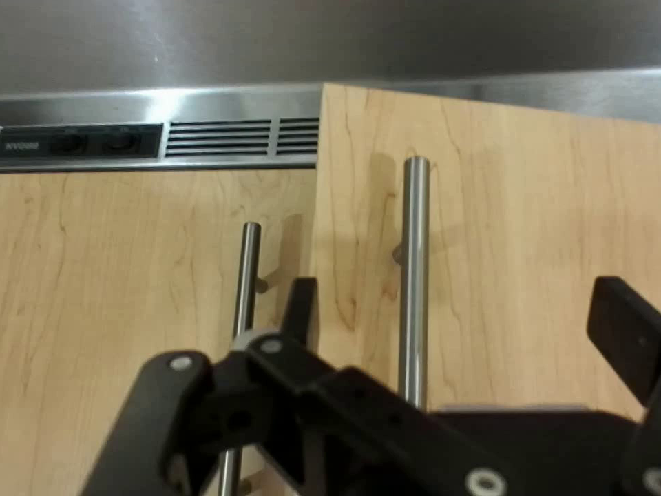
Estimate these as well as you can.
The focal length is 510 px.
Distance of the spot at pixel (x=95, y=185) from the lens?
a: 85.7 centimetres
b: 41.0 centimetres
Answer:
b
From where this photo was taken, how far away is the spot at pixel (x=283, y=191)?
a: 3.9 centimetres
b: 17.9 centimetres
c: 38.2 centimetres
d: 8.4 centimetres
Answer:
c
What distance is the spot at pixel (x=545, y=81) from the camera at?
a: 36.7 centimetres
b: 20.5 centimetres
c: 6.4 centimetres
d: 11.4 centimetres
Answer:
a
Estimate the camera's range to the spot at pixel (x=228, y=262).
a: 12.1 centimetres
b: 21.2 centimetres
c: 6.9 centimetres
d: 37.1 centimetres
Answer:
d
